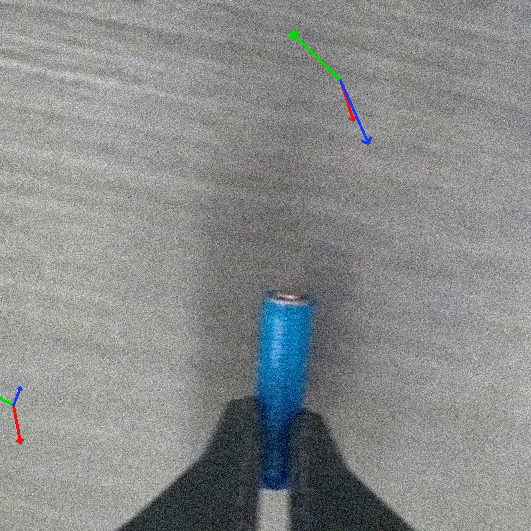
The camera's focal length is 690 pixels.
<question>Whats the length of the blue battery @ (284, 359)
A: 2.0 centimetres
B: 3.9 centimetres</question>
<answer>B</answer>
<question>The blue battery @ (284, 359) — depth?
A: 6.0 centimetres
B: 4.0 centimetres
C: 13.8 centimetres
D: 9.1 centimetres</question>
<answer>C</answer>
